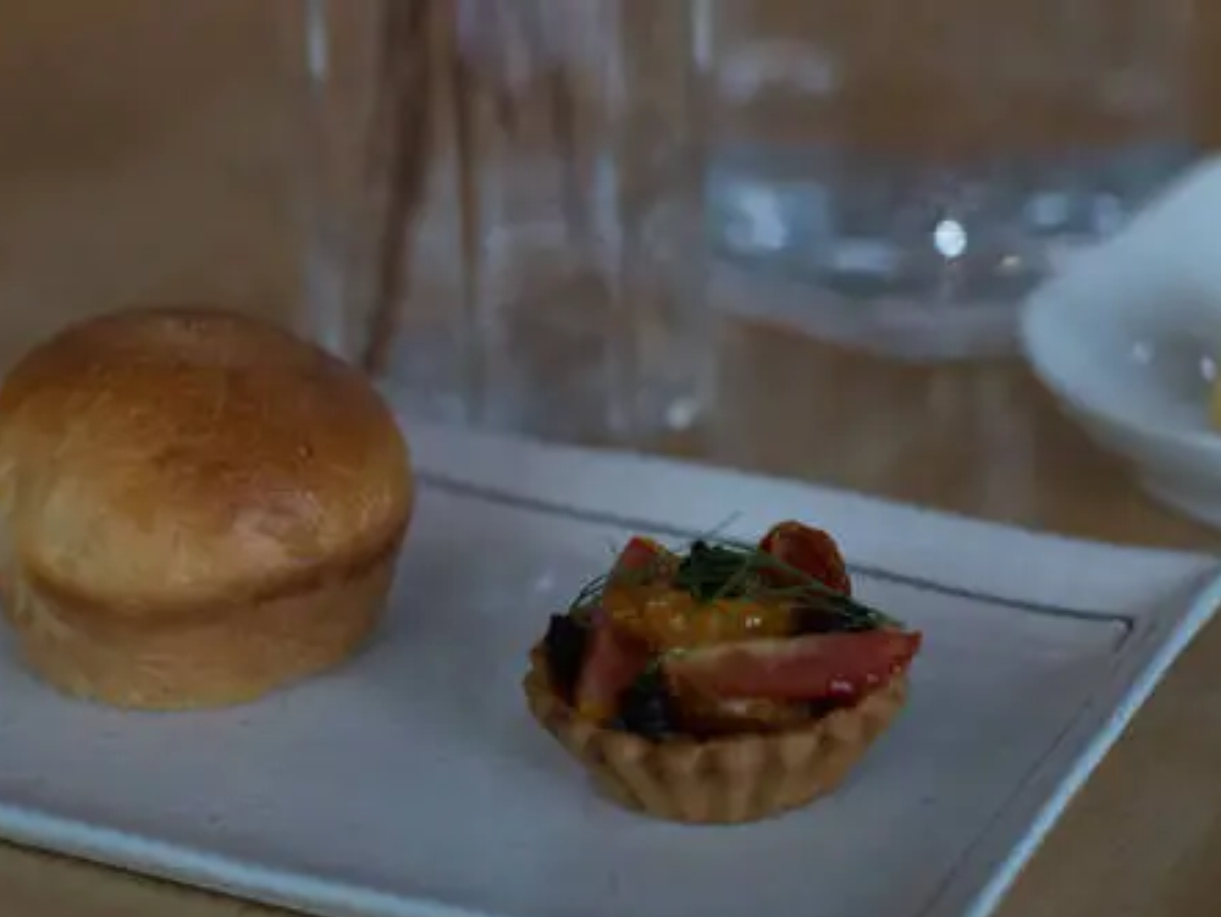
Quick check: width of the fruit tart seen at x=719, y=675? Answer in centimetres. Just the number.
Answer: 6.1
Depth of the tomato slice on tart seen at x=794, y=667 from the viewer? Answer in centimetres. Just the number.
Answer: 60.4
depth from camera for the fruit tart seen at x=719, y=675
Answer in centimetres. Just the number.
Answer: 60.1
